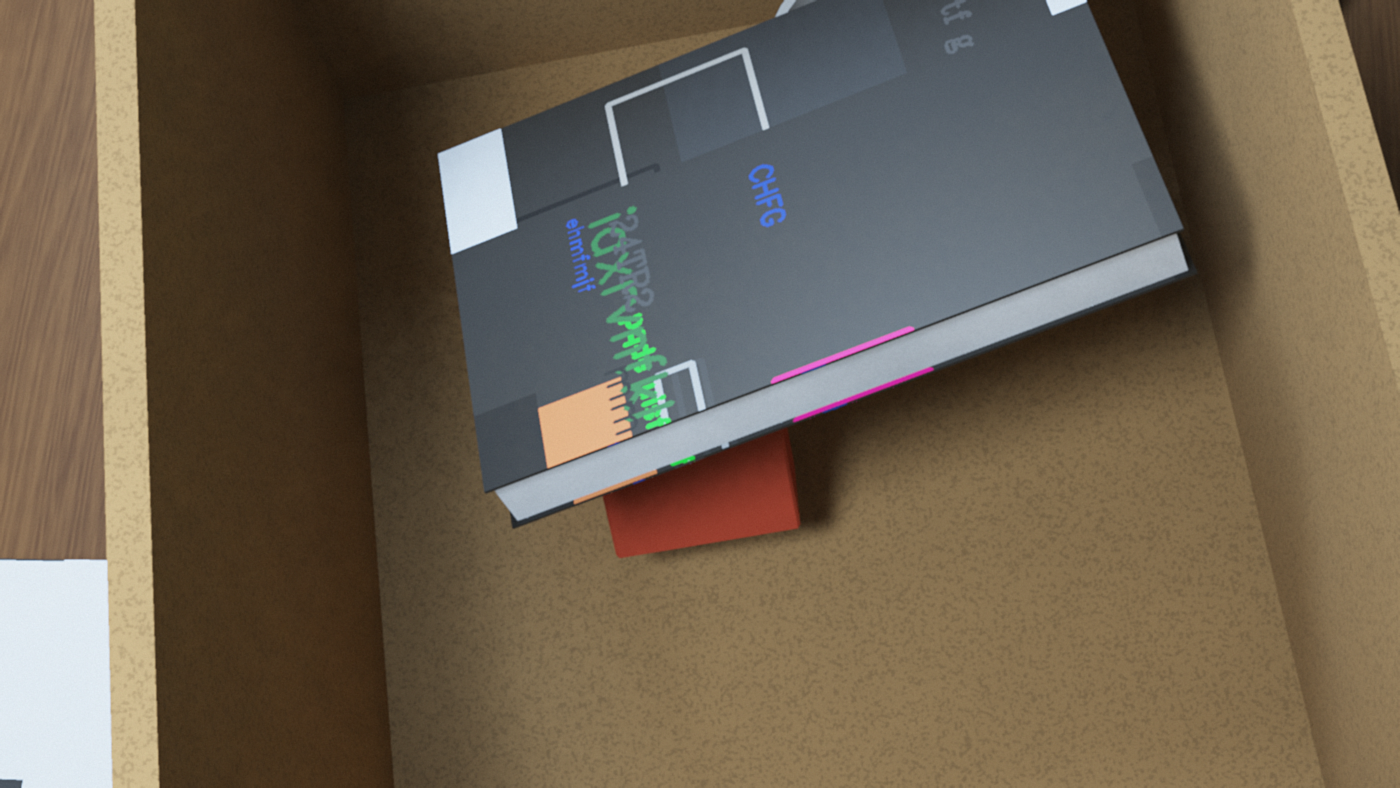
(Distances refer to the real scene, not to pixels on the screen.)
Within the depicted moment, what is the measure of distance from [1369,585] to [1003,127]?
0.16 m

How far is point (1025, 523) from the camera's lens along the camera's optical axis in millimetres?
729

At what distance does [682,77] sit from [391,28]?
0.451ft

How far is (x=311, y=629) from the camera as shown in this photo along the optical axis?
0.66m

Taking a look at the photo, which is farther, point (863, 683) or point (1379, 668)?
point (863, 683)

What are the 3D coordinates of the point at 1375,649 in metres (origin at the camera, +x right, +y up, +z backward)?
(0.168, -0.063, -0.575)

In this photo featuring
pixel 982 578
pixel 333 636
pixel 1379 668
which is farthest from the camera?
pixel 982 578

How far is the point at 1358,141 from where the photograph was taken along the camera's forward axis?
52.6cm

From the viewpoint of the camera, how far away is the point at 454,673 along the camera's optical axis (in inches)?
28.93

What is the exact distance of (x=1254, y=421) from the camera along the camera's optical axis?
697 millimetres

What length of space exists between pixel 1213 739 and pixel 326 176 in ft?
1.12

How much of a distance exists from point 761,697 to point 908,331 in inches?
6.21

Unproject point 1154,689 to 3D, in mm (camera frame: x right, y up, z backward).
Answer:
(138, -90, -703)

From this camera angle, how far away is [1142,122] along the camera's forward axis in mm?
780

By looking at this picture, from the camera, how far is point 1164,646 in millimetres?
708

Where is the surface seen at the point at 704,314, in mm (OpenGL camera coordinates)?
(1, 22, -641)

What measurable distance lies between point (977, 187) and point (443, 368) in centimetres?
22.3

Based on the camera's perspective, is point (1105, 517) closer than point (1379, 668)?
No

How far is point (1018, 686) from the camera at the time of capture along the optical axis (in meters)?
0.71

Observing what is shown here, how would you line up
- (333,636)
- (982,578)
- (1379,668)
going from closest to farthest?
1. (1379,668)
2. (333,636)
3. (982,578)

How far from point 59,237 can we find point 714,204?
28.1 centimetres

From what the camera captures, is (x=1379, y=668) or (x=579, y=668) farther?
(x=579, y=668)

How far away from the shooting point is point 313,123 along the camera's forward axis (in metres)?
0.77
